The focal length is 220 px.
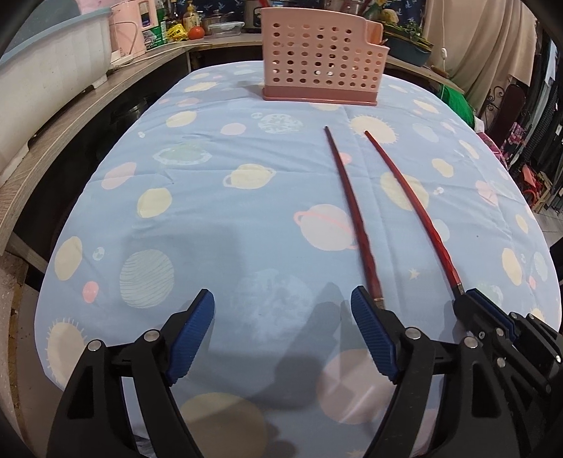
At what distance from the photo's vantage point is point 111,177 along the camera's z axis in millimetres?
190

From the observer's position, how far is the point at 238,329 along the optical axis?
117 millimetres

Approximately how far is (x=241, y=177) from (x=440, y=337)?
0.664 feet

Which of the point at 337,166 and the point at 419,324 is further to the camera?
the point at 337,166

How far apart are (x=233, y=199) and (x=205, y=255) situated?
0.051 m

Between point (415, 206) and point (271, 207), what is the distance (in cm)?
13.0

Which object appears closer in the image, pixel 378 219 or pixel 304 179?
pixel 378 219

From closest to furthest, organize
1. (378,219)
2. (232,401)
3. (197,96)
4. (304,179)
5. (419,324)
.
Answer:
(232,401), (419,324), (378,219), (304,179), (197,96)

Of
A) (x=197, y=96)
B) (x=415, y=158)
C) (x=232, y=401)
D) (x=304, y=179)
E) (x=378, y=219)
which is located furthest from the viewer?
(x=197, y=96)

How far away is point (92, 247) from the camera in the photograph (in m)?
0.142

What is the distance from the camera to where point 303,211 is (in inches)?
6.58

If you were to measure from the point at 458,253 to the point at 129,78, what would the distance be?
52.1 centimetres

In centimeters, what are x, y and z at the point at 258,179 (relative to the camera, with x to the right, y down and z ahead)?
(-2.0, -4.2, 18.5)

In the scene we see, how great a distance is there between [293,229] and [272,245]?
0.020 meters

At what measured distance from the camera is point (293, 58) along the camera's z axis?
23.0 cm

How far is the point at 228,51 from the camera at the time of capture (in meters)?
0.586

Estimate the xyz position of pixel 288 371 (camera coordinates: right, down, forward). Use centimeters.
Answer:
(0.4, 7.9, 10.4)

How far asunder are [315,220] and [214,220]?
0.247 feet

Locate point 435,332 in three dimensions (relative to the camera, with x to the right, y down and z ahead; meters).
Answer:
(0.106, 0.071, 0.112)

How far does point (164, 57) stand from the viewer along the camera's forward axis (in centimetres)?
33.5

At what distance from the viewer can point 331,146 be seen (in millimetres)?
215

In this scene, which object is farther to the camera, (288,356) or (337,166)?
(337,166)

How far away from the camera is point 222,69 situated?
403 mm
